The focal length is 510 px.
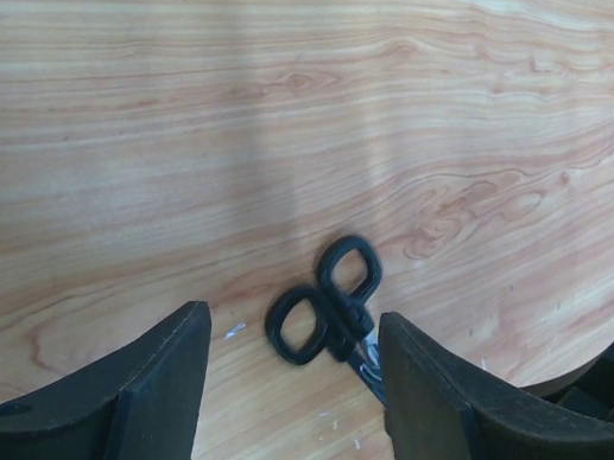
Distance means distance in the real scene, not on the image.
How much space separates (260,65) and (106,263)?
9.1cm

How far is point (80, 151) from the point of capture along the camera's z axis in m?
0.157

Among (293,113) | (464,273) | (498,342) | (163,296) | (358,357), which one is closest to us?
(163,296)

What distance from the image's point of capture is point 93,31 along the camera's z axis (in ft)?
0.512

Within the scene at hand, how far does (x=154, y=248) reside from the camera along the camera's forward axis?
17.4 cm

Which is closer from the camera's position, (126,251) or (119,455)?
(119,455)

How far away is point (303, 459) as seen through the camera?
0.226 metres

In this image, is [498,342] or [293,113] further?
[498,342]

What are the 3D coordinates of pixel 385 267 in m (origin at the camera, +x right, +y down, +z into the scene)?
(0.037, 0.018, 0.246)

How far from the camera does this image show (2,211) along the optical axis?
0.145 meters

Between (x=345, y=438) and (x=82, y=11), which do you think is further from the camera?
(x=345, y=438)

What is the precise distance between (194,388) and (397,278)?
14.5 centimetres

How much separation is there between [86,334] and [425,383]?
116 mm

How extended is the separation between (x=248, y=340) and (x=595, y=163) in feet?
0.985

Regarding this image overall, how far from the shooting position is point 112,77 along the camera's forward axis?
161 millimetres

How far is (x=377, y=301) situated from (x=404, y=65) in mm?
111

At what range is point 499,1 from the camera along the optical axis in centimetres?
28.1

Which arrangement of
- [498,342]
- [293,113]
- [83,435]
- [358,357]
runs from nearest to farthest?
1. [83,435]
2. [293,113]
3. [358,357]
4. [498,342]

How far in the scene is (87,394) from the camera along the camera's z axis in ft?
0.265

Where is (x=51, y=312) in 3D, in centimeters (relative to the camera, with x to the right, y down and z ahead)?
(-7.9, 2.6, 15.5)

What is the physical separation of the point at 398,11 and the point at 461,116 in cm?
6.6

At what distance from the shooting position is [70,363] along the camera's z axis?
0.159m

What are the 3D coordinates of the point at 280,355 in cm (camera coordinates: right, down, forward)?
(-1.1, 5.2, 21.0)
